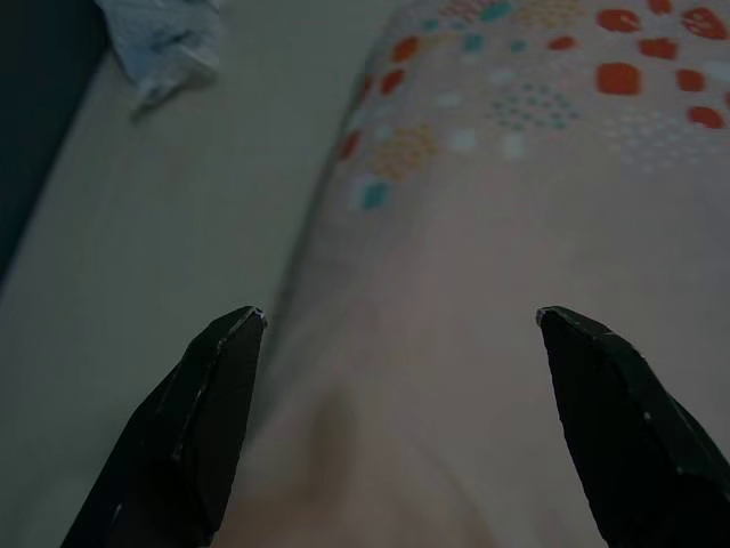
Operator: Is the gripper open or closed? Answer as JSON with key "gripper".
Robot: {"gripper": "open"}
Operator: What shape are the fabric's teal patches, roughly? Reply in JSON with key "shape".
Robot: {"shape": "square"}
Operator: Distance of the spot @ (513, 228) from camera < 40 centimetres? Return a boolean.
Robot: true
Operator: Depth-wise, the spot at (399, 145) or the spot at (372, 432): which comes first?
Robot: the spot at (372, 432)
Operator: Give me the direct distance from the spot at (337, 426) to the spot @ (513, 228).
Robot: 15.4 centimetres
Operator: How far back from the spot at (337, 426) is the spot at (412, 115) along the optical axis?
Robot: 12.8 centimetres
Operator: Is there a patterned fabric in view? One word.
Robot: Yes
